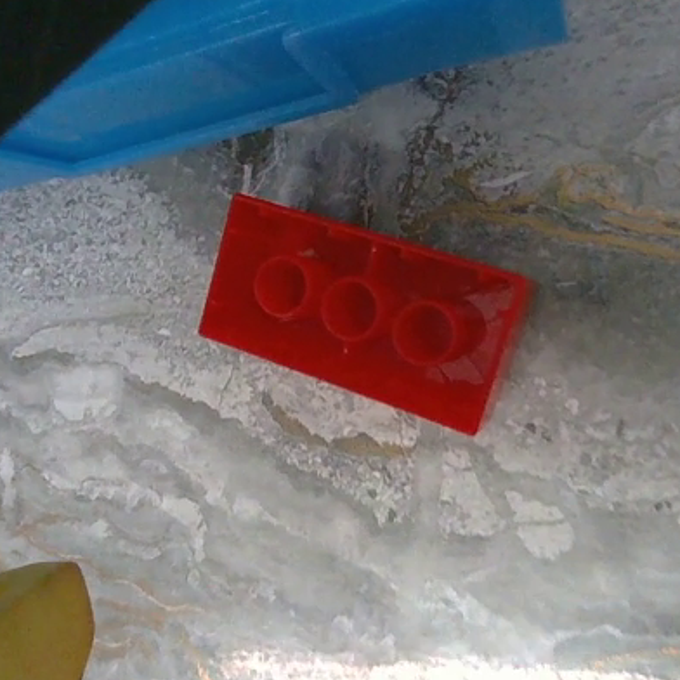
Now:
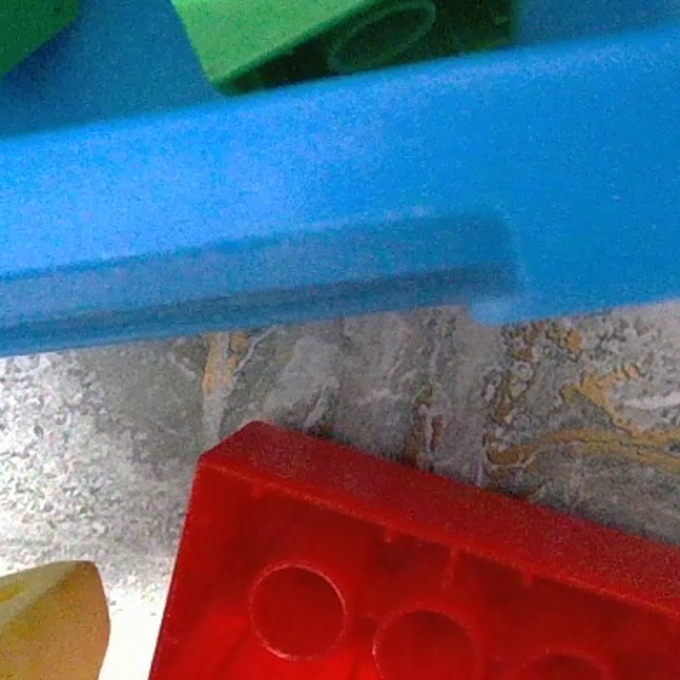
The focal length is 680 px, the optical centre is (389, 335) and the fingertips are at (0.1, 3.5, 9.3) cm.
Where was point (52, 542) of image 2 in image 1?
[150, 312]
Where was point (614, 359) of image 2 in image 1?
[473, 158]
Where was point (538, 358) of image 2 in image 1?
[428, 162]
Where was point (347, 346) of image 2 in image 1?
[318, 168]
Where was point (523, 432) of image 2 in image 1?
[421, 210]
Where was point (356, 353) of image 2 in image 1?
[323, 172]
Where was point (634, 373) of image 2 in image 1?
[485, 165]
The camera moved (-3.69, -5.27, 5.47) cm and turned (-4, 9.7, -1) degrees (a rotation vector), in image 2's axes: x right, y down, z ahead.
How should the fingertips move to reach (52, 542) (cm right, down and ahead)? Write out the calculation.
Match in image 1: (150, 312)
Lens distortion: small
Without the rotation = (150, 312) rotated by (4, -9.7, 1) degrees = (10, 255)
Parallax in y = 255 − 542 = -287 px
Pixels from centre = 255 − 335 = -80 px
Depth = (focal length × move down − pixels from centre × move ahead) ÷ parallax = (680 × (-5.27) − (-80) × 5.47) ÷ (-287) = (-3583.6 − (-437.6)) ÷ (-287) = -3146 ÷ (-287) = 11.0 cm
Right of the camera = (x − centre x) × depth ÷ focal length = (52 − 389) × 11.0 ÷ 680 = -5.5 cm
Down from the camera = (y − centre y) × depth ÷ focal length = (542 − 335) × 11.0 ÷ 680 = 3.3 cm
From the fingertips = (right, down, depth) − fingertips = (-5.5, 3.3, 11.0) − (0.1, 3.5, 9.3) = (-5.6, -0.2, 1.7) cm
If I closed now, would that point be between the fingertips? no
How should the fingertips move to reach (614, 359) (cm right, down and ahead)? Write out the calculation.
Match in image 1: (473, 158)
Lens distortion: small
Without the rotation = (473, 158) rotated by (4, -9.7, 1) degrees = (361, 108)
Parallax in x = 361 − 614 = -253 px
Pixels from centre = 361 − 389 = -28 px
Depth = (focal length × move right − pixels from centre × move ahead) ÷ parallax = (680 × (-3.69) − (-28) × 5.47) ÷ (-253) = (-2509.2 − (-153.16)) ÷ (-253) = -2356.04 ÷ (-253) = 9.3 cm
Right of the camera = (x − centre x) × depth ÷ focal length = (614 − 389) × 9.3 ÷ 680 = 3.1 cm
Down from the camera = (y − centre y) × depth ÷ focal length = (359 − 335) × 9.3 ÷ 680 = 0.3 cm
From the fingertips = (right, down, depth) − fingertips = (3.1, 0.3, 9.3) − (0.1, 3.5, 9.3) = (3.0, -3.2, 0.0) cm
If I closed now, would that point be between the fingertips? no
